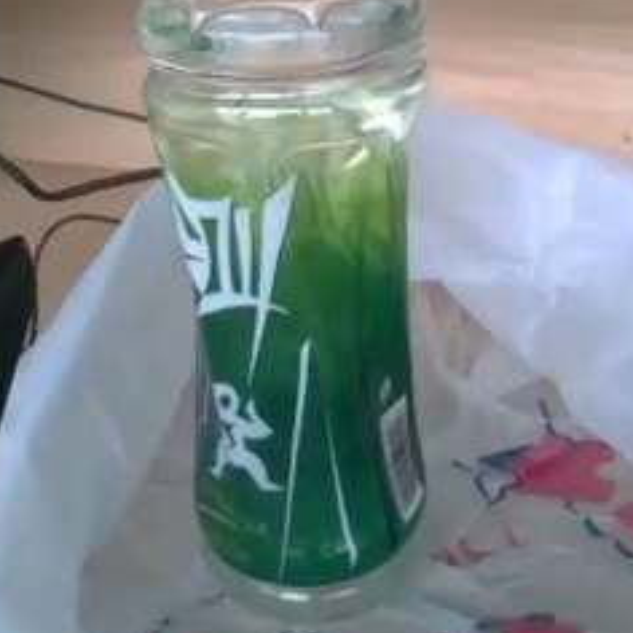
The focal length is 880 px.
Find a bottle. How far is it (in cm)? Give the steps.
Location: (288, 245)
Endpoints: (174, 212), (407, 211)
Size in the image = √((407 - 174)² + (212 - 211)²) = 233 px
Real size ≈ 5.7 cm
Distance from the camera = focal length · real size / size in the image = 880 · 5.7 / 233 = 21.5 cm
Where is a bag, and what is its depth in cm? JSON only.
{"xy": [588, 513], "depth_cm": 29.8}
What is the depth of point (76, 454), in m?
0.237
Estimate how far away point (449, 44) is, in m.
0.485
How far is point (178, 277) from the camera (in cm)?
28.5
